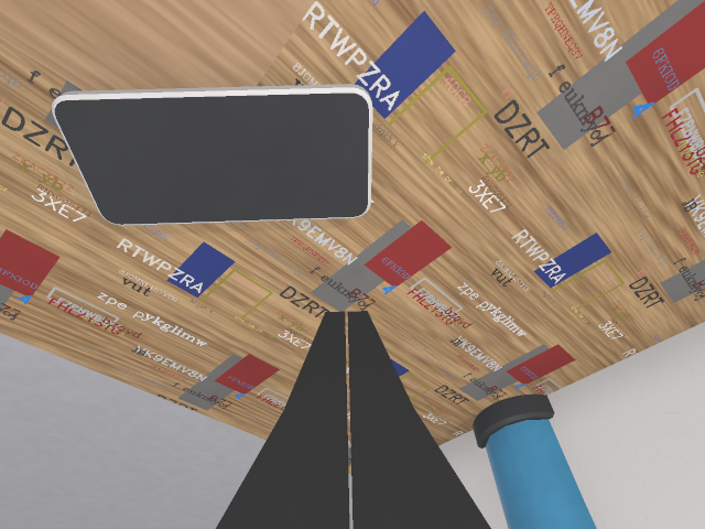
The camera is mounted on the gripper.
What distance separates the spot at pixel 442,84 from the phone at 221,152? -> Estimated: 11.5 centimeters.
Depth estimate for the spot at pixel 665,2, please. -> The spot at pixel 665,2 sits about 18.8 centimeters away.
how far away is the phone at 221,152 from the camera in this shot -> It's roughly 21.7 centimeters from the lens.
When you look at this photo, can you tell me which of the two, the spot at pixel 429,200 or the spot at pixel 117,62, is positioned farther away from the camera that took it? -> My answer is the spot at pixel 429,200.
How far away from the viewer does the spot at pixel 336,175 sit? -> Around 22.8 centimeters.
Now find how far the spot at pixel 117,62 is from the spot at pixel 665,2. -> 24.7 centimeters or so.
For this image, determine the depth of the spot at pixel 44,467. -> The depth is 196.3 centimeters.
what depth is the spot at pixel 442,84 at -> 20.7 centimeters or so.
